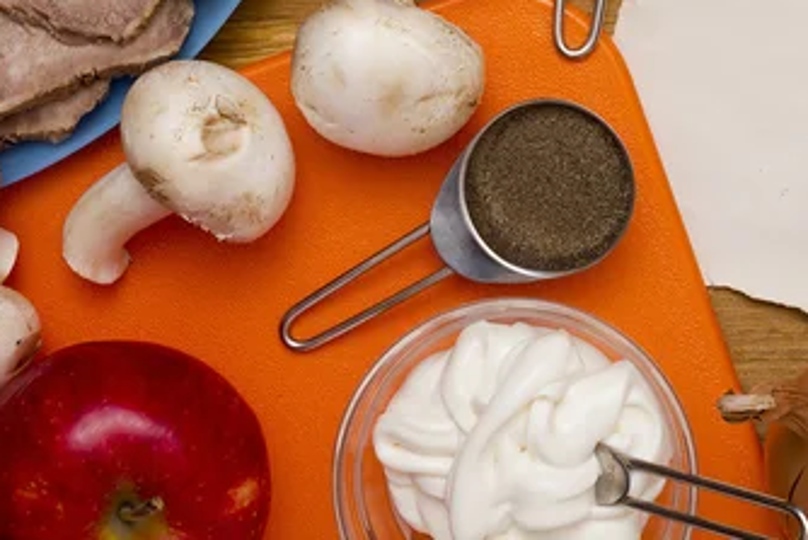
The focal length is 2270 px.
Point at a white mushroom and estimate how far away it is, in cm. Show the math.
Pixel: (185, 165)
Opposite edges: (64, 255), (269, 102)
Apparent span = sqrt((269 - 64)**2 + (255 - 102)**2) = 256 px
Physical span ~ 6.3 cm
Depth = focal length * physical span / apparent span = 2270 * 6.3 / 256 = 55.9 cm
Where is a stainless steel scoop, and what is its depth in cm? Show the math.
Pixel: (448, 243)
Opposite edges: (284, 342), (620, 139)
Apparent span = sqrt((620 - 284)**2 + (342 - 139)**2) = 393 px
Physical span ~ 10.1 cm
Depth = focal length * physical span / apparent span = 2270 * 10.1 / 393 = 58.3 cm
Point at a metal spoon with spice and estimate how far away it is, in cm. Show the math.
Pixel: (511, 209)
Opposite edges: (284, 340), (625, 146)
Apparent span = sqrt((625 - 284)**2 + (340 - 146)**2) = 392 px
Physical span ~ 10.0 cm
Depth = focal length * physical span / apparent span = 2270 * 10.0 / 392 = 57.9 cm
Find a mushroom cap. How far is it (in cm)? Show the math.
Pixel: (385, 76)
Opposite edges: (293, 59), (482, 95)
Apparent span = sqrt((482 - 293)**2 + (95 - 59)**2) = 192 px
Physical span ~ 4.7 cm
Depth = focal length * physical span / apparent span = 2270 * 4.7 / 192 = 55.6 cm
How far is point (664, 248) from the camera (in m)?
0.596
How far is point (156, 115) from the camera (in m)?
0.551
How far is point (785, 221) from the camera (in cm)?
60.6
